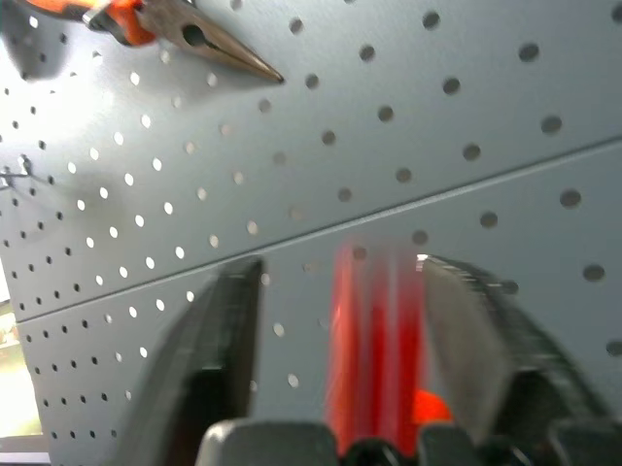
<question>For the log: distance between the spot at pixel 485,410 and the spot at pixel 464,319?
a) 7.8cm b) 2.9cm c) 1.7cm d) 4.7cm</question>
<answer>c) 1.7cm</answer>
<question>For the log: distance between the spot at pixel 221,320 and the spot at pixel 313,144?
a) 6.1cm b) 60.9cm c) 13.1cm d) 28.2cm</question>
<answer>c) 13.1cm</answer>
<question>For the log: distance between the spot at pixel 160,265 and the spot at pixel 58,149?
a) 11.8cm b) 21.0cm</question>
<answer>a) 11.8cm</answer>
<question>Camera-wise, the spot at pixel 313,144 or the spot at pixel 464,319, which is closer?
a) the spot at pixel 313,144 b) the spot at pixel 464,319</question>
<answer>b) the spot at pixel 464,319</answer>
<question>Tell me if the spot at pixel 485,410 is nearer to the camera than 13cm.
a) No b) Yes</question>
<answer>b) Yes</answer>
<question>At what distance from the camera does the spot at pixel 221,320 appear?
a) 7.2cm b) 4.2cm</question>
<answer>a) 7.2cm</answer>
